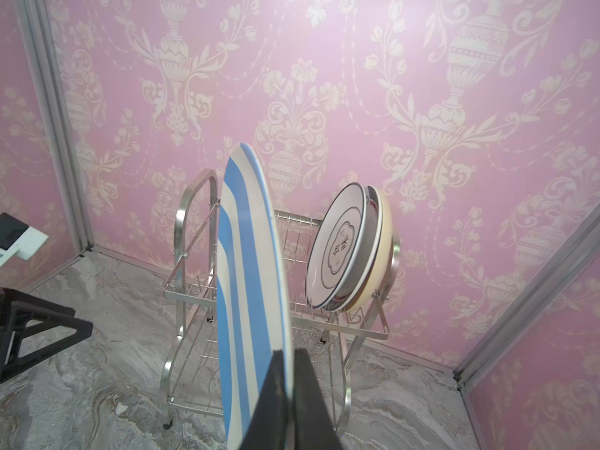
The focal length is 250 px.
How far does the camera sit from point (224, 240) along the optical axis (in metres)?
0.191

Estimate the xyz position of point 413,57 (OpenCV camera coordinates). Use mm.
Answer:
(198, -274, 447)

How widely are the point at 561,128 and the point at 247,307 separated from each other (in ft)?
1.988

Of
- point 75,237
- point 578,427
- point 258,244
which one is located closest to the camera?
point 258,244

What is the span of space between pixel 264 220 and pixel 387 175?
48.3 centimetres

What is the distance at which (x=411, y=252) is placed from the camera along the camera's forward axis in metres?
0.615

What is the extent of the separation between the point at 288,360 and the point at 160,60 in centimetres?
65.5

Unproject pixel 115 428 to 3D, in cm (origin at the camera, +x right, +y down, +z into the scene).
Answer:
(-33.2, 34.3, 44.6)

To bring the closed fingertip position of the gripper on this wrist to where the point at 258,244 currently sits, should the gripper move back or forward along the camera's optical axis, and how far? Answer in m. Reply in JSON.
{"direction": "forward", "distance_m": 0.028}

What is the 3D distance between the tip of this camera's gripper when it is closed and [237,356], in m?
0.073

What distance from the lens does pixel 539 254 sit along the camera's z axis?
0.559m

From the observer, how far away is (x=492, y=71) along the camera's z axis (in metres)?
0.436

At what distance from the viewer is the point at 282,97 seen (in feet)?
1.689

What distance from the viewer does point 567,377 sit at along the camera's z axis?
50.4cm

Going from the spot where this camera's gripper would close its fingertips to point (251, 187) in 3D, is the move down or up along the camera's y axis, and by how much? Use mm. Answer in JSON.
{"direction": "up", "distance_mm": 67}

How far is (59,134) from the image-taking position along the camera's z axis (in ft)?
2.048

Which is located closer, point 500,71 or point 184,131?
point 500,71

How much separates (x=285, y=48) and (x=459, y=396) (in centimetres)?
86.1

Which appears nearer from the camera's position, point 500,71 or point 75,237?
point 500,71

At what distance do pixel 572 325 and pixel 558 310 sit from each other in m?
0.038

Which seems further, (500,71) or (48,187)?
(48,187)

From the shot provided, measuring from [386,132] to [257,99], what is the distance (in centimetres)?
27.2

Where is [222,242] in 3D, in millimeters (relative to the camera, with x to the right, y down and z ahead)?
(-61, 12, 195)

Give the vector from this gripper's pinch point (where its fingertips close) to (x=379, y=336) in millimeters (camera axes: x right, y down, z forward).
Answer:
(107, 86, 237)

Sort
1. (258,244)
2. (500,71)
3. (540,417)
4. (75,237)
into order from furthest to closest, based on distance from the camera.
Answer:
(75,237) > (540,417) > (500,71) > (258,244)

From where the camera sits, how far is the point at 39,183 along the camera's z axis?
0.629 m

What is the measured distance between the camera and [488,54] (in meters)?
0.426
